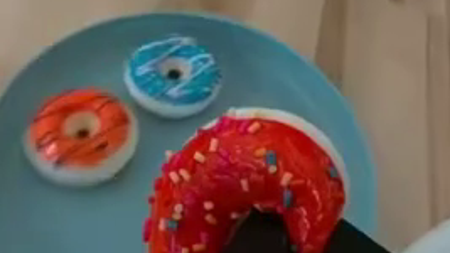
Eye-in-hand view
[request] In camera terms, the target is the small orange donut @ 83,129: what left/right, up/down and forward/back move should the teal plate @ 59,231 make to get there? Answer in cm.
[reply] 0.5 cm to the right; 4.7 cm up; 1.8 cm forward
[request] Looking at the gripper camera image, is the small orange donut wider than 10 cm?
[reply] no
